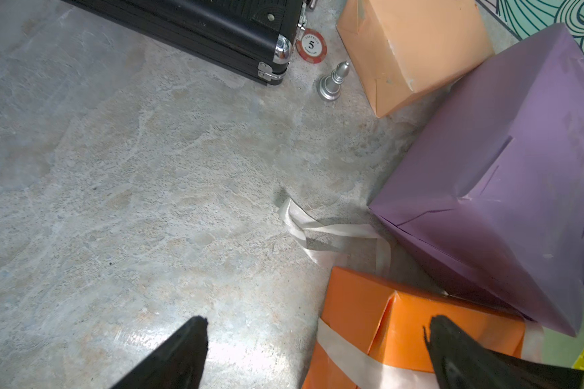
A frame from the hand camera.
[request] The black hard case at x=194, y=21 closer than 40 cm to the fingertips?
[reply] yes
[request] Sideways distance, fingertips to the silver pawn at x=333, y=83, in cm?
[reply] right by 1.8 cm
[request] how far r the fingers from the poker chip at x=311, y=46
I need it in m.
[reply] 0.284 m
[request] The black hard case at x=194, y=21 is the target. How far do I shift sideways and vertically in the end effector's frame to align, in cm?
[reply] left by 10.0 cm / up by 12.4 cm
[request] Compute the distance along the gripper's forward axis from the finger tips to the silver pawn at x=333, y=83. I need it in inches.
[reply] 8.6 in
